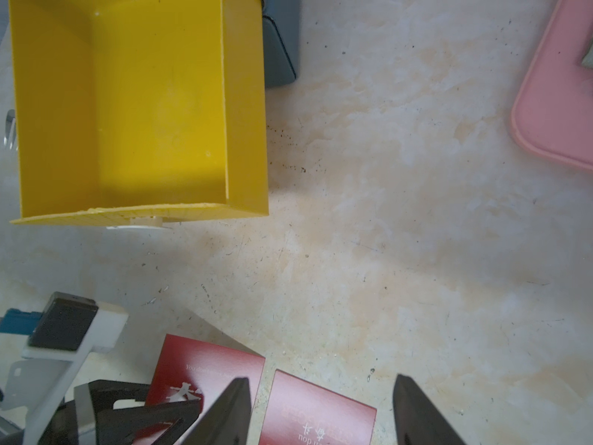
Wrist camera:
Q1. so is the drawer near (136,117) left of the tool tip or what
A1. Yes.

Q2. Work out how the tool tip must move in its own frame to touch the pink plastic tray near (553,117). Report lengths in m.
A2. The hand-frame displacement from the fingertips to the pink plastic tray near (553,117) is 0.190 metres to the right, 0.079 metres up and 0.170 metres forward.

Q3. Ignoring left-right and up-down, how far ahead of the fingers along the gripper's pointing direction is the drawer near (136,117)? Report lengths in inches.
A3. For the fingertips to be even with the drawer near (136,117), the arm must advance 7.4 inches.

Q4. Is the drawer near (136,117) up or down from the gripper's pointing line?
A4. For pointing at the drawer near (136,117), the required vertical shift in the gripper frame is up.

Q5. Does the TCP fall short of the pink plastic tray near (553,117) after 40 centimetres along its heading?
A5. No.

